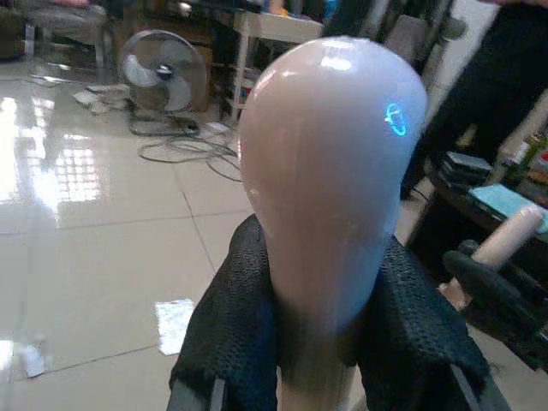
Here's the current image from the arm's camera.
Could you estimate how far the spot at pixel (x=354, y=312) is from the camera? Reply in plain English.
Its depth is about 6.4 centimeters.

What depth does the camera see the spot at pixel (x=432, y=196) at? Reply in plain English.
Maybe 121.6 centimeters.

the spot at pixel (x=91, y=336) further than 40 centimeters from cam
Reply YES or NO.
YES

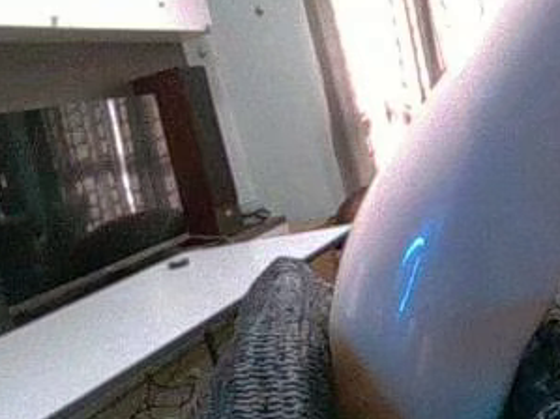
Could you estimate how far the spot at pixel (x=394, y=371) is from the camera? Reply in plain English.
Its depth is about 7.3 centimeters.

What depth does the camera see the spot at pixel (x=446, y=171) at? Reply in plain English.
Maybe 7.2 centimeters.

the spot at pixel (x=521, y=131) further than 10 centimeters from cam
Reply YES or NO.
NO

